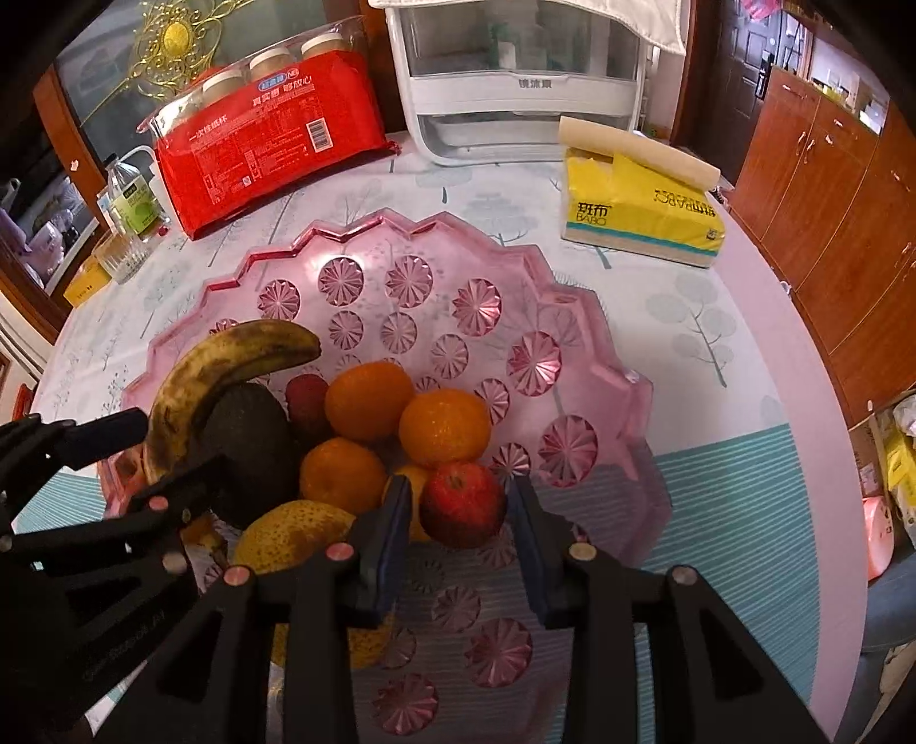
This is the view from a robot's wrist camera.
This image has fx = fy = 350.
**Depth reading at the yellow tissue pack @ x=622, y=205? Answer in a sentence.**
Along the camera's viewing axis, the yellow tissue pack @ x=622, y=205 is 20.8 cm out.

**5.7 cm of clearance, enough for the red apple @ x=462, y=502? (Y/N)**
Y.

**What's the distance between the red package @ x=293, y=122 and the white appliance @ x=507, y=112? Answer in a sentence.**
Measured in 3D, the distance from the red package @ x=293, y=122 to the white appliance @ x=507, y=112 is 24.1 cm.

